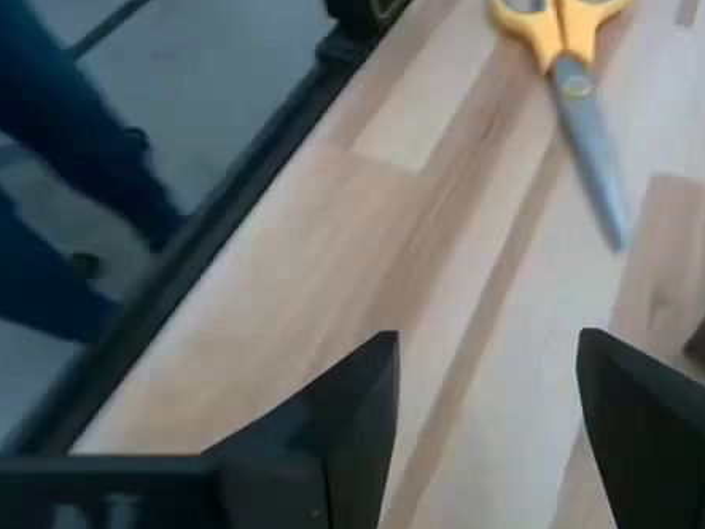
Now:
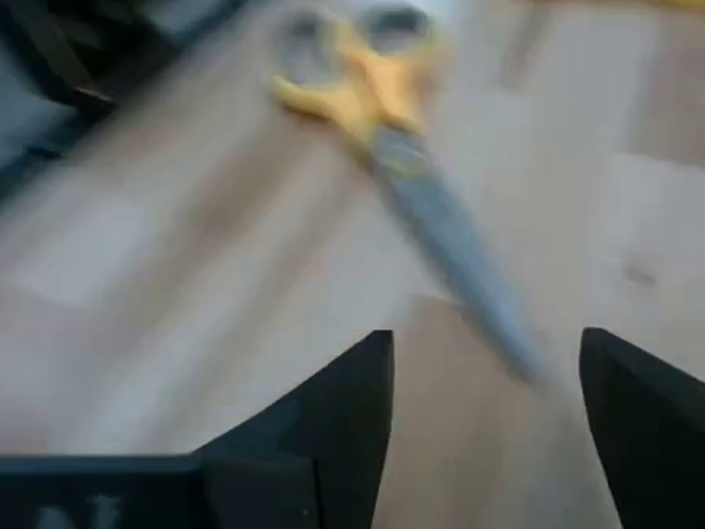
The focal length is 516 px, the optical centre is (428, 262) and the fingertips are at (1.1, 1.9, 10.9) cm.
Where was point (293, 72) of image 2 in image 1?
out of view
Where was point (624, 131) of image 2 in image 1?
out of view
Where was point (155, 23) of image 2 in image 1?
out of view
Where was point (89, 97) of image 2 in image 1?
[373, 16]
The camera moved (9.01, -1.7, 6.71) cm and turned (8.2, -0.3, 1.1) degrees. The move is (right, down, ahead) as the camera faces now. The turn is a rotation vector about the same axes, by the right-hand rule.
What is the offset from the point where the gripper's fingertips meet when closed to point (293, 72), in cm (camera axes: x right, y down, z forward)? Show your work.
Match in image 1: out of view, so can't triangulate
Depth: about 22.5 cm
Right of the camera = (x - centre x) * depth / focal length = (293 - 428) * 22.5 / 516 = -5.9 cm
Down from the camera = (y - centre y) * depth / focal length = (72 - 262) * 22.5 / 516 = -8.3 cm
From the fingertips = (right, down, depth) - fingertips = (-5.9, -8.3, 22.5) - (1.1, 1.9, 10.9) = (-7.0, -10.2, 11.6) cm
Between the fingers? no
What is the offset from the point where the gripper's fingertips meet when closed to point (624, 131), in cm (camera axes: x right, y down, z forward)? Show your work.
Match in image 1: out of view, so can't triangulate
Depth: about 19.5 cm
Right of the camera = (x - centre x) * depth / focal length = (624 - 428) * 19.5 / 516 = 7.4 cm
Down from the camera = (y - centre y) * depth / focal length = (131 - 262) * 19.5 / 516 = -5.0 cm
From the fingertips = (right, down, depth) - fingertips = (7.4, -5.0, 19.5) - (1.1, 1.9, 10.9) = (6.3, -6.9, 8.6) cm
Between the fingers? no
